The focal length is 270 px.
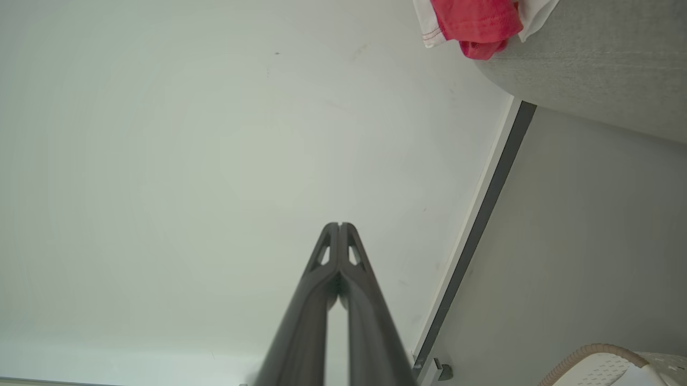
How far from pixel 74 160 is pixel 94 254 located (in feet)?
0.91

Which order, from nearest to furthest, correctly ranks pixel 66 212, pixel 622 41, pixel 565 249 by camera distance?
pixel 622 41 < pixel 565 249 < pixel 66 212

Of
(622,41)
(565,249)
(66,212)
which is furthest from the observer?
(66,212)

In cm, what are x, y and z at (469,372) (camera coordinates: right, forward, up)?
(38.6, 79.0, -48.6)

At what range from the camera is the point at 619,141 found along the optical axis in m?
0.42

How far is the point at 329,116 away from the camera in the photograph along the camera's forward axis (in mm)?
581

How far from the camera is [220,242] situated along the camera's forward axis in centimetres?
72.9

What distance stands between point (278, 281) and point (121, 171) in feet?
1.61

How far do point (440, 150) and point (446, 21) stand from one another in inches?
17.08

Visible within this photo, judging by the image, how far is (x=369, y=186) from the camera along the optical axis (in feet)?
2.21

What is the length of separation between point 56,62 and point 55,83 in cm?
4.2

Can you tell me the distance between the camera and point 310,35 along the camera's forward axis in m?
0.50

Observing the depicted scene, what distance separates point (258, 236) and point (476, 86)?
0.64 metres

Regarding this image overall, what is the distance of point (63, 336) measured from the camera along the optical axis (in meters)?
0.86

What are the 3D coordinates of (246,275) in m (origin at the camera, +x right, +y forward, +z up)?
(-0.291, 0.797, -0.187)

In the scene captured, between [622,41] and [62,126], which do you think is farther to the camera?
[62,126]

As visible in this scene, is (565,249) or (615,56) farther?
(565,249)

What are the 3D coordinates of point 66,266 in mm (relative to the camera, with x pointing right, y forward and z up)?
(-788, 717, -151)

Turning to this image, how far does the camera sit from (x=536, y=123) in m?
0.59

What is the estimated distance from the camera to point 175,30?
48.2 cm

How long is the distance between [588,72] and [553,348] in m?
0.57

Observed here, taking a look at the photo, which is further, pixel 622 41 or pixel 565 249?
pixel 565 249

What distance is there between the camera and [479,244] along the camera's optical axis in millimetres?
778
